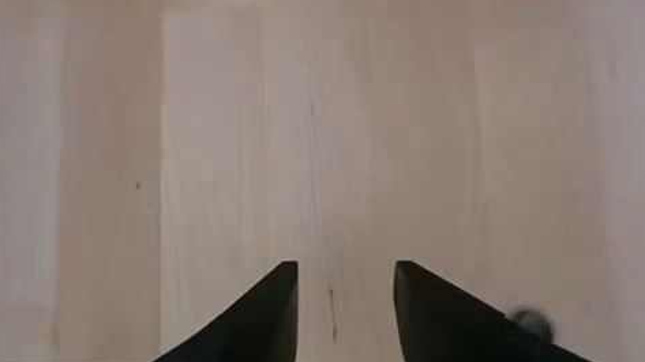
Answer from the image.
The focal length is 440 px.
Could you work out the distance between the spot at (x=296, y=112) and the spot at (x=548, y=109)?
A: 17.3 inches
B: 8.6 inches
C: 4.3 inches
Answer: C
Could you work out the distance between the spot at (x=295, y=71) and the spot at (x=539, y=305)?
A: 5.7 inches
B: 17.7 inches
C: 10.0 inches
Answer: A
Could you work out the distance between the spot at (x=626, y=174) and the spot at (x=134, y=27)?
A: 14.0 inches
B: 5.8 inches
C: 21.8 inches
D: 9.0 inches
Answer: D
Camera distance of the spot at (x=207, y=285)?
A: 7.4 inches
B: 4.2 inches
C: 2.4 inches
Answer: A
